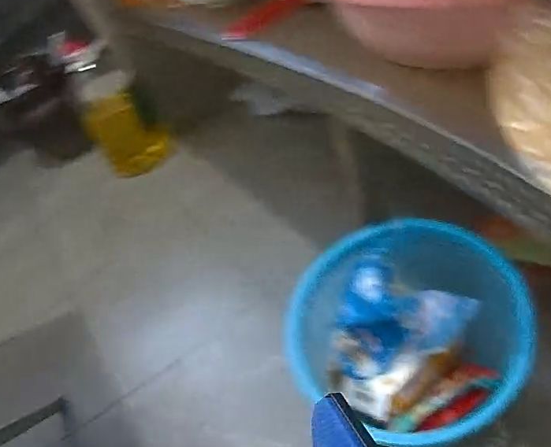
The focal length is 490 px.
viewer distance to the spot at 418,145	40.9 centimetres
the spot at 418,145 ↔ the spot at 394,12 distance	11.5 centimetres
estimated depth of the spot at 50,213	107.7 centimetres
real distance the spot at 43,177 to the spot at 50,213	18.5 centimetres
